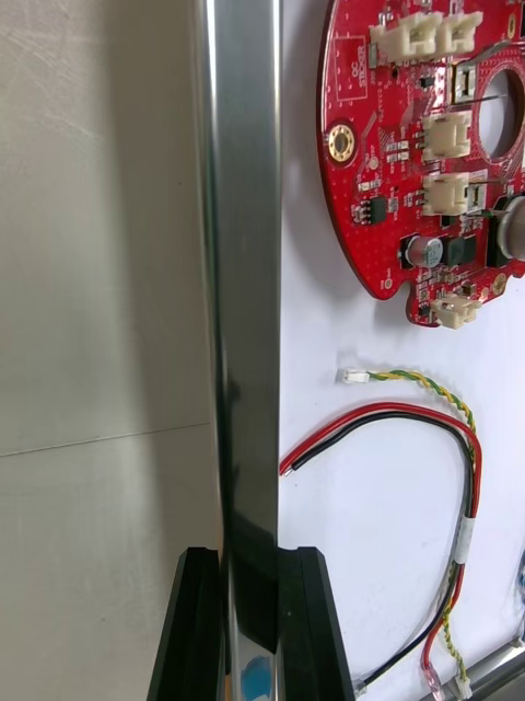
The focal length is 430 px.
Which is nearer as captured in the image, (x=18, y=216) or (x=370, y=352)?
(x=18, y=216)

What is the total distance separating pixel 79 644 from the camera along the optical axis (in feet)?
0.460

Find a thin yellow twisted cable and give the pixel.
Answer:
(421, 381)

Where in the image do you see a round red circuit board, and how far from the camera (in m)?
[383, 164], 0.105 m

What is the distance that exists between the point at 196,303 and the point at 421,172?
0.220 ft

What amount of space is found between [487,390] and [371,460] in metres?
0.053

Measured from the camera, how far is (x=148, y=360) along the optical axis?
114 mm

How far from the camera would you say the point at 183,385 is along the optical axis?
0.119 meters

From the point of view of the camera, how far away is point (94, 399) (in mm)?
112

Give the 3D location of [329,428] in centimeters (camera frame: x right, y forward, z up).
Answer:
(2.5, 14.2, -2.6)

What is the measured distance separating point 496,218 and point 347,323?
0.167 ft

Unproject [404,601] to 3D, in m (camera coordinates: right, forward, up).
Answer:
(0.070, 0.197, -0.116)

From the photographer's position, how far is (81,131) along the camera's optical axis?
0.090 meters

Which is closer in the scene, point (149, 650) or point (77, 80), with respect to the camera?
point (77, 80)

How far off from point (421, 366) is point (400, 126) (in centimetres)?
7.7

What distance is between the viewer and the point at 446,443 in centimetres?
16.6

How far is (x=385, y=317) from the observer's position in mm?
134

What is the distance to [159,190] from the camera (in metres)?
0.099

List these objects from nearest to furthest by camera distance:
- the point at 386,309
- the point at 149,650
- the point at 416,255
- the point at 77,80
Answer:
the point at 77,80, the point at 416,255, the point at 386,309, the point at 149,650
